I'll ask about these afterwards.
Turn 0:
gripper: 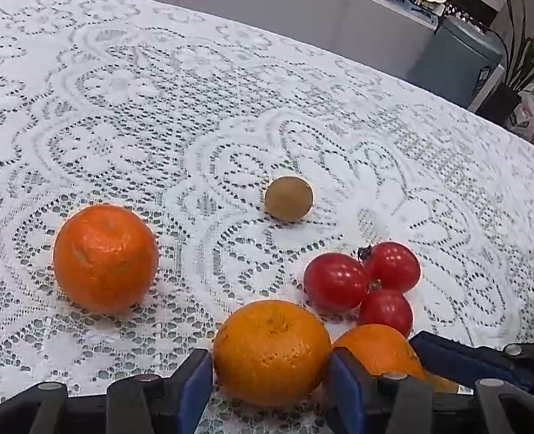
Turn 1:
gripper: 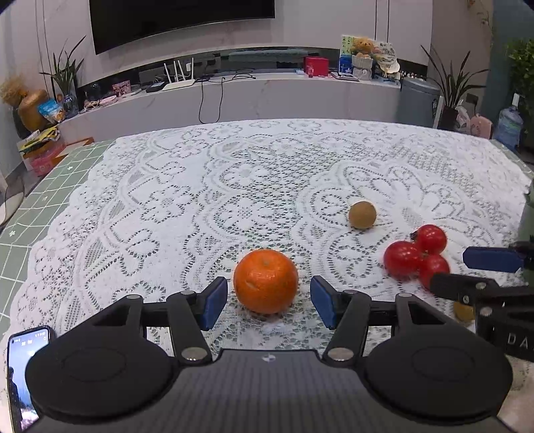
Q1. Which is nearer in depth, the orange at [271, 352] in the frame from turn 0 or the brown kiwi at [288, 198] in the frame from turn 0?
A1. The orange

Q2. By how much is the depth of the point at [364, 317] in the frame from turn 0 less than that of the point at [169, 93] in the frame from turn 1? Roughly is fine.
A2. 1.05 m

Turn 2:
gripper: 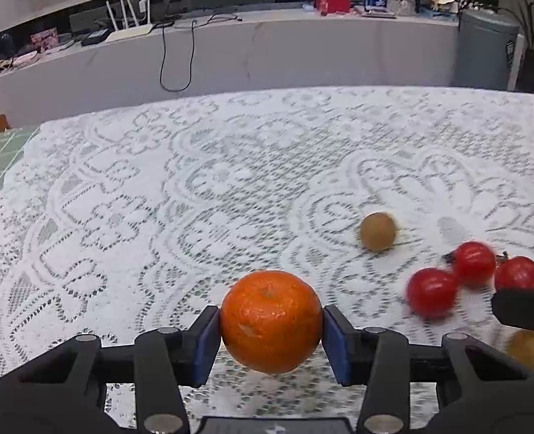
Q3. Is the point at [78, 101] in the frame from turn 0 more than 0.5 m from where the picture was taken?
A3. No

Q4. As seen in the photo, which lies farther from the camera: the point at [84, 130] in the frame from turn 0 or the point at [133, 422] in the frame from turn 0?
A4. The point at [84, 130] in the frame from turn 0

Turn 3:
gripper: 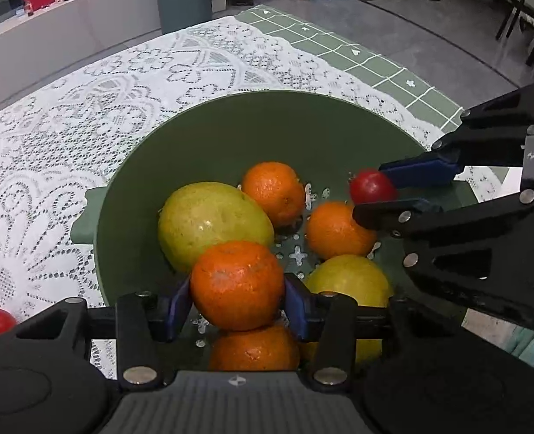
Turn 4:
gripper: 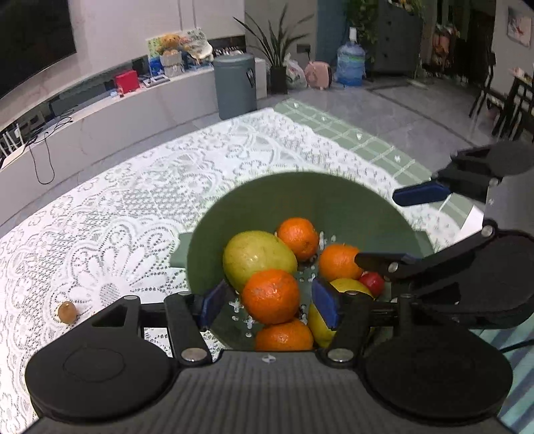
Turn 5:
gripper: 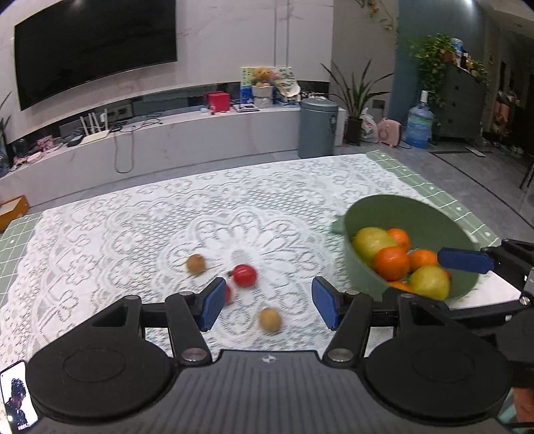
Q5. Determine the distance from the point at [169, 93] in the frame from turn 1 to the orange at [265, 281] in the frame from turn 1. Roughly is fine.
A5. 1.49 m

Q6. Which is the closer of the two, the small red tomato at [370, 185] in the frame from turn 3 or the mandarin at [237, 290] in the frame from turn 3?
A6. The mandarin

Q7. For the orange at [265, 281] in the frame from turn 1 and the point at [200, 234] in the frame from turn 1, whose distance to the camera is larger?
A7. The point at [200, 234] in the frame from turn 1

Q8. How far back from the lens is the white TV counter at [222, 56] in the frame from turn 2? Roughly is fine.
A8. 1.40 m

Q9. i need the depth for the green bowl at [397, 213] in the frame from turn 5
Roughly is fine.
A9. 0.35 m

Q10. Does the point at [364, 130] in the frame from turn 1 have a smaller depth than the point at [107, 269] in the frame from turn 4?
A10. No

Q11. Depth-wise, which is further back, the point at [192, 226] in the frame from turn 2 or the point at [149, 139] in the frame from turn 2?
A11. The point at [149, 139] in the frame from turn 2

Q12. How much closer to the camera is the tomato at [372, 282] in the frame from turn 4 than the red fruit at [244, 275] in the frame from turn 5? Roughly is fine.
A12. 0.08 m

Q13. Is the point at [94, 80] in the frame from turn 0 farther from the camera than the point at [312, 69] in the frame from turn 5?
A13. No

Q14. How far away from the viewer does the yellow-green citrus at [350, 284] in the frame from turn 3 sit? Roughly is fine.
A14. 0.16 m

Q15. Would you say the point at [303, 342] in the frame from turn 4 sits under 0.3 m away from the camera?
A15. Yes

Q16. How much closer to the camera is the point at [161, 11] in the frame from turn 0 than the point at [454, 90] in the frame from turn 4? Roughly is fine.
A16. 2.19 m

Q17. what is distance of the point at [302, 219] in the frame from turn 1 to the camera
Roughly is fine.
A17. 0.24 m

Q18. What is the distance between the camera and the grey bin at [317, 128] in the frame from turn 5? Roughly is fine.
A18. 1.49 m

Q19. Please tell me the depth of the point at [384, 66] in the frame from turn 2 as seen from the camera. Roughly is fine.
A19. 1.45 m

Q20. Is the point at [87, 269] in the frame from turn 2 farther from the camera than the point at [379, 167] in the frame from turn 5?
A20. No

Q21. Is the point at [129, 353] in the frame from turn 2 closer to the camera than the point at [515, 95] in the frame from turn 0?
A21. Yes

